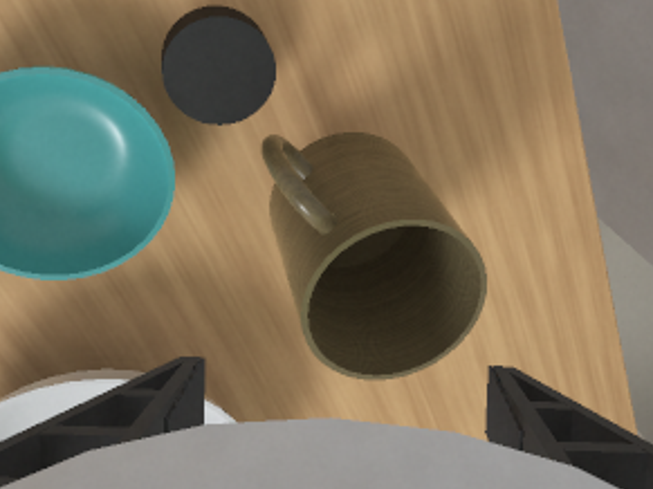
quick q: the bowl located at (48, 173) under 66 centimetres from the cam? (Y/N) Y.
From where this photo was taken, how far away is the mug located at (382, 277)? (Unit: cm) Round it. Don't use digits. Forty centimetres.
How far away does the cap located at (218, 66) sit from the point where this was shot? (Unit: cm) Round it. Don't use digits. Thirty-two centimetres.
